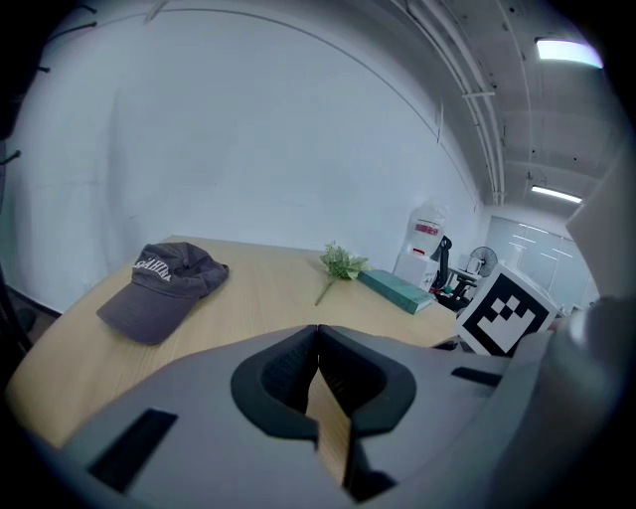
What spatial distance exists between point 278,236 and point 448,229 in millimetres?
2417

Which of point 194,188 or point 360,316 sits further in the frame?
point 194,188

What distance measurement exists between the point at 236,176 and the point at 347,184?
0.65 metres

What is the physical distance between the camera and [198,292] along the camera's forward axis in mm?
232

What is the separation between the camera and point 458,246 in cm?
224.8

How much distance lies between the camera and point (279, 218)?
2.599 ft

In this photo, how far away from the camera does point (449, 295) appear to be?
1.56 meters

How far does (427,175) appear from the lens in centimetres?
127.8

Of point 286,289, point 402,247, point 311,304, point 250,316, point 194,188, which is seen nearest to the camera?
point 250,316

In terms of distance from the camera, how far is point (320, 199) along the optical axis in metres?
0.86

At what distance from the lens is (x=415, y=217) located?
50.02 inches

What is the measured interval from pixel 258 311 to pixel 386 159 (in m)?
1.27

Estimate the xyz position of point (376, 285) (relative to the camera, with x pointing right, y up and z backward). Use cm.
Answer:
(21.0, -12.3, -52.1)

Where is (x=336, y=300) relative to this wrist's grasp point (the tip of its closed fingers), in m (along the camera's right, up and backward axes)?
(0.041, -0.079, -0.285)

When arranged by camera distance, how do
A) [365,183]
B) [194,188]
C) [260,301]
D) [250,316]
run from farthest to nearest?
[365,183] → [194,188] → [260,301] → [250,316]

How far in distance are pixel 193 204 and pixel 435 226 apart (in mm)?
1727

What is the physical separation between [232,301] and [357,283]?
1.369ft

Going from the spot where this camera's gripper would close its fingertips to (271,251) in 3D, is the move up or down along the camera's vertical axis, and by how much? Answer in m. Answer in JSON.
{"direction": "up", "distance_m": 0.058}

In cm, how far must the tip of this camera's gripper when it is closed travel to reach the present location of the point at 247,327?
19.6

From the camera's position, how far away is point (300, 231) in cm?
86.5

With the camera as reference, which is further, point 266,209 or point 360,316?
point 266,209

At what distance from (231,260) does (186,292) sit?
0.944 feet

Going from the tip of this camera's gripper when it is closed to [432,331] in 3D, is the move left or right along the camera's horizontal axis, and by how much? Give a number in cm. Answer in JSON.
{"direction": "right", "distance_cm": 29.7}

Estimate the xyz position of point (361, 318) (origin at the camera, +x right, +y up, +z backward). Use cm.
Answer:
(10.2, -16.0, -33.6)

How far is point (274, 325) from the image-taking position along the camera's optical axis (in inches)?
10.06

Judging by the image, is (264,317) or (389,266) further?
(389,266)

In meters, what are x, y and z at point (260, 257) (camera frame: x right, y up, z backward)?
(-0.230, -0.024, -0.578)
